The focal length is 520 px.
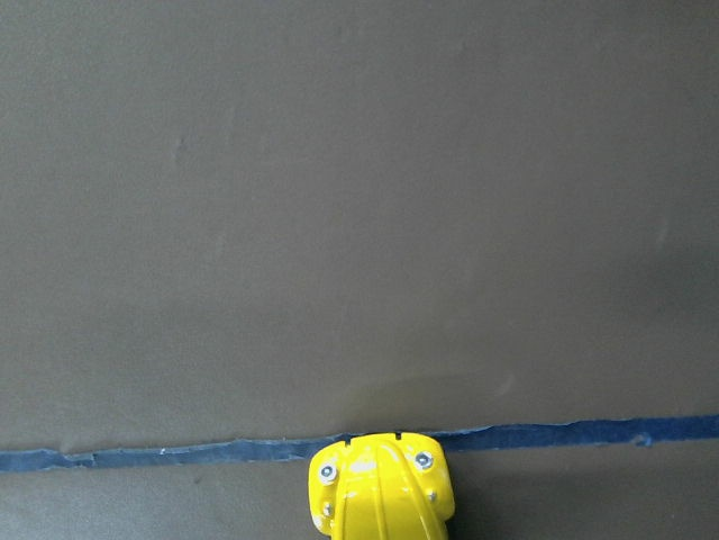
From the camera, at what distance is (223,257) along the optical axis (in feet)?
0.564

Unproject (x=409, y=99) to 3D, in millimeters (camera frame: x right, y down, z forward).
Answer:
(15, -52, 158)

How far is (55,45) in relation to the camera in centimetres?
15.7

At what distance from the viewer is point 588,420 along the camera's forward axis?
0.182 metres

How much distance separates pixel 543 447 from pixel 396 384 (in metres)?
0.057

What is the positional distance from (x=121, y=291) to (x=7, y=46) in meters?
0.082

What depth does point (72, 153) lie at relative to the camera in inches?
6.50

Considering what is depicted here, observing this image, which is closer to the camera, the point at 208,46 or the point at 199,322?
the point at 208,46

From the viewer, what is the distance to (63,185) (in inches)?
6.60

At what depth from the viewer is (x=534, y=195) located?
164mm

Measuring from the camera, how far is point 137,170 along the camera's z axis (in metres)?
0.166

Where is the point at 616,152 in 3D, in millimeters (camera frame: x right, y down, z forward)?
(78, -37, 160)

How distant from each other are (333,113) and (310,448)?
0.116 meters

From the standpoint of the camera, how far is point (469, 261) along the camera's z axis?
170 mm

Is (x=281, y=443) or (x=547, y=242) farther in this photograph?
(x=281, y=443)

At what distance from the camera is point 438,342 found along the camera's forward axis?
0.177 meters

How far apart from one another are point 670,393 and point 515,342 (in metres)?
0.057

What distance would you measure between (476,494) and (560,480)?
3.0 cm

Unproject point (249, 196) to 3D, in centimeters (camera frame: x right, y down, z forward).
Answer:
(-3.5, -2.4, 16.7)

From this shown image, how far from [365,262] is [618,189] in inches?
3.23

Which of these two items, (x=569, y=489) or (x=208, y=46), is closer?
(x=208, y=46)
